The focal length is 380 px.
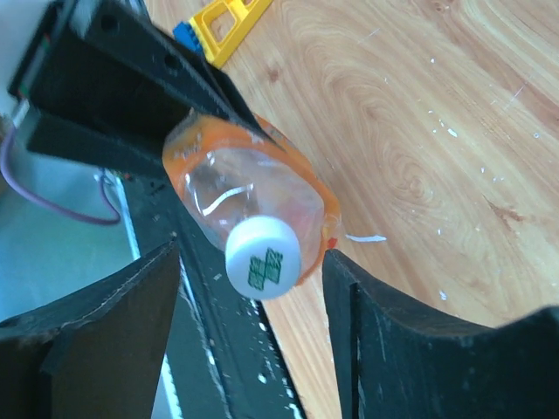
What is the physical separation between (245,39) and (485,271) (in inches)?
13.96

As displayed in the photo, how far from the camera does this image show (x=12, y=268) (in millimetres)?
579

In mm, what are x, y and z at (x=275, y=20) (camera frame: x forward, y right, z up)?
(426, -5, 217)

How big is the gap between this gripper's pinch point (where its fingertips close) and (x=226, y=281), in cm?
22.8

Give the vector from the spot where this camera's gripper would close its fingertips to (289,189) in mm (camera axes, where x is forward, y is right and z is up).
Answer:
(26, 17, 26)

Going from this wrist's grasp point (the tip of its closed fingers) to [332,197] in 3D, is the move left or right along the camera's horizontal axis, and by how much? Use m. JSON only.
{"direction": "right", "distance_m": 0.040}

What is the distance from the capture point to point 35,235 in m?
0.57

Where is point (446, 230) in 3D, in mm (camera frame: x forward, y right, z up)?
(280, 123, -16)

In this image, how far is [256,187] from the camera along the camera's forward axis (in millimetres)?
167

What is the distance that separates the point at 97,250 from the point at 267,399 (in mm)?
301

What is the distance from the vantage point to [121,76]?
186 millimetres

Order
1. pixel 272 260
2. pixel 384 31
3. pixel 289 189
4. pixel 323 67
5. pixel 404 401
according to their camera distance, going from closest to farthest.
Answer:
pixel 404 401 → pixel 272 260 → pixel 289 189 → pixel 384 31 → pixel 323 67

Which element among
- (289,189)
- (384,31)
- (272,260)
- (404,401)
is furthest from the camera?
(384,31)

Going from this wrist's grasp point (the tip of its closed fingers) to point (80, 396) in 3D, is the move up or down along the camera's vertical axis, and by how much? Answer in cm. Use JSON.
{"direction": "down", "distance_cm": 1.8}

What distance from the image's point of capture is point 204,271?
0.38 metres

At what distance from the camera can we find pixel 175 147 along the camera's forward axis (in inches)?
7.64

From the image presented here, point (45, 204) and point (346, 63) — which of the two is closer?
point (45, 204)

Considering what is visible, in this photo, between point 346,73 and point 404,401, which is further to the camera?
point 346,73

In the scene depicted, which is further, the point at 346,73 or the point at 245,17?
the point at 245,17

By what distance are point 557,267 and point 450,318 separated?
0.21 metres

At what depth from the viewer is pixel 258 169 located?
17.2 cm

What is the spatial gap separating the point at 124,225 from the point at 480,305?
0.39 m

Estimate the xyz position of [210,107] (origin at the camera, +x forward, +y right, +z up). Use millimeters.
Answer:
(189, -35, 52)

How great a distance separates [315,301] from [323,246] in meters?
0.12

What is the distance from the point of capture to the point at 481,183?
10.87 inches

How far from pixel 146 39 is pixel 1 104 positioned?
0.238 feet

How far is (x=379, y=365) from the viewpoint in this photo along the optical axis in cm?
7.0
